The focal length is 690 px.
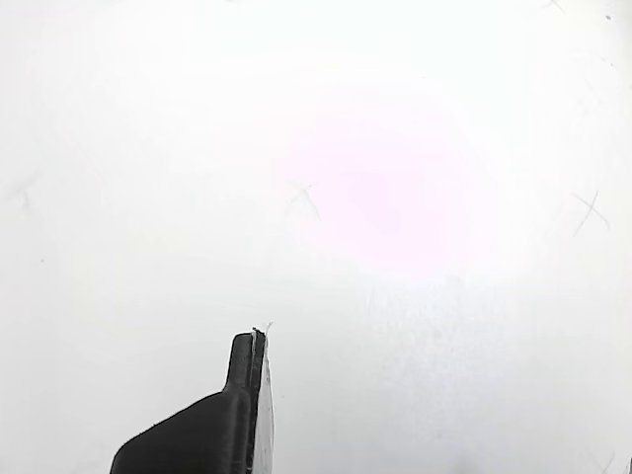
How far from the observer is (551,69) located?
0.797 feet

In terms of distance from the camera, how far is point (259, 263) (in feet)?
0.679

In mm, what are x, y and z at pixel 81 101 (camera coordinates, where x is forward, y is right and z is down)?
(226, -91, -50)

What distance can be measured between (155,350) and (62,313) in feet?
0.110

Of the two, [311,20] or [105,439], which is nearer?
[105,439]

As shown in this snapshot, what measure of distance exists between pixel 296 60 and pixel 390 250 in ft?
0.257

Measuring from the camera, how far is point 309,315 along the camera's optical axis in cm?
20.2

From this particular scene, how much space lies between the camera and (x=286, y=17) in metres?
0.245

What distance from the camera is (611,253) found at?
215 millimetres

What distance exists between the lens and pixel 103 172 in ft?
0.708

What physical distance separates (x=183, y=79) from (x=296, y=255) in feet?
0.256

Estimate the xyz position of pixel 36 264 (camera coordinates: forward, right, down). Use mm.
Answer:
(202, -97, 8)

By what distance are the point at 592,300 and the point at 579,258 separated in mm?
15

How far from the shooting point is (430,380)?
0.196m

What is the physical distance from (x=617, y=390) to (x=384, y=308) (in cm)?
8.2

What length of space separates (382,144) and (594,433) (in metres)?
0.119

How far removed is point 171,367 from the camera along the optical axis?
0.634 feet

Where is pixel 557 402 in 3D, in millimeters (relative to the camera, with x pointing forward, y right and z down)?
(195, 69, 50)

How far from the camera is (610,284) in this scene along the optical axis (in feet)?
0.691
